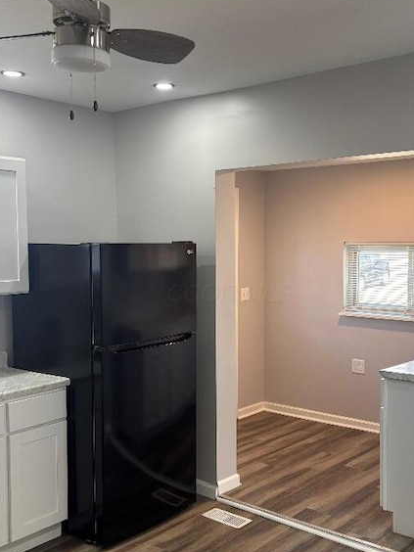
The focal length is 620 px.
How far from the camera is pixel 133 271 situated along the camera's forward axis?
3313 millimetres

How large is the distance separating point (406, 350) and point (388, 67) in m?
2.53

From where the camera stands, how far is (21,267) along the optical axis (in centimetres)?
348

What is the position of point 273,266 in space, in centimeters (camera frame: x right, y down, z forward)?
(61, -8, 565)

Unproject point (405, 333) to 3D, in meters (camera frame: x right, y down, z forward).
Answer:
(1.57, 0.45, 4.86)

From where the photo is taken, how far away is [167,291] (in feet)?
11.5

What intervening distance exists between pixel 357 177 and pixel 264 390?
213 centimetres

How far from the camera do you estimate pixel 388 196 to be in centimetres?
490

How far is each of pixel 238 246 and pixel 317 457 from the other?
1921 mm

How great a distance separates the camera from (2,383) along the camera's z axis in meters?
3.29

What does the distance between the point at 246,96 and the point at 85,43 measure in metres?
1.84

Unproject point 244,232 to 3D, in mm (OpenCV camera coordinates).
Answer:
(331, -384, 5508)

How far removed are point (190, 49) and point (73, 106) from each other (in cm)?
228

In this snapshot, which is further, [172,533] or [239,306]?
[239,306]

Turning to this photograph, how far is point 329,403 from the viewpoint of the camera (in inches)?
210

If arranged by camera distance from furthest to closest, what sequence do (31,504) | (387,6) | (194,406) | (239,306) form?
(239,306)
(194,406)
(31,504)
(387,6)

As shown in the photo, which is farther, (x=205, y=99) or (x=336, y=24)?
(x=205, y=99)

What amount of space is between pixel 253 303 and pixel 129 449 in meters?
2.56

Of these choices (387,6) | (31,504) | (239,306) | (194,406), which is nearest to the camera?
(387,6)

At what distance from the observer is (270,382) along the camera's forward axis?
5746 millimetres

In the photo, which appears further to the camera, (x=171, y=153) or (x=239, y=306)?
(x=239, y=306)

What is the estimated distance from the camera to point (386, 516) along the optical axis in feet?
11.5

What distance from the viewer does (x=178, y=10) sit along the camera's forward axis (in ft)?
7.98
